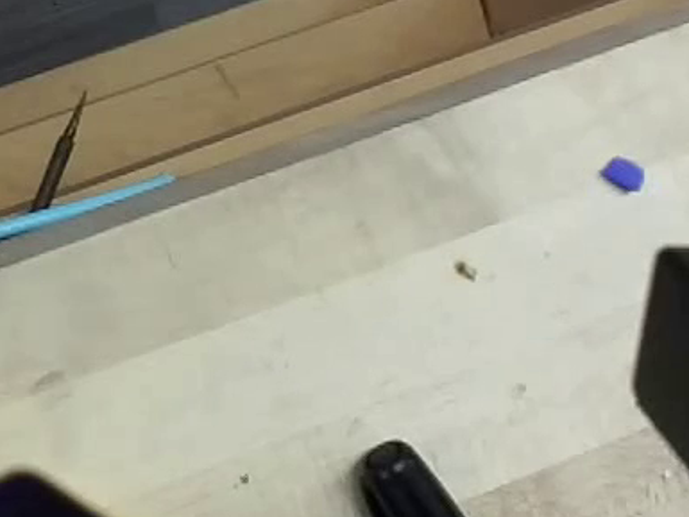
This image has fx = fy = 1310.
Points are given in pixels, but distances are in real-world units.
what is distance between point (462, 349) and point (623, 326)
Around 2.4 inches
Point (643, 385) or point (623, 326), which one's closer?
Point (643, 385)
How far back from the lens is point (484, 237)?
Around 18.8 inches
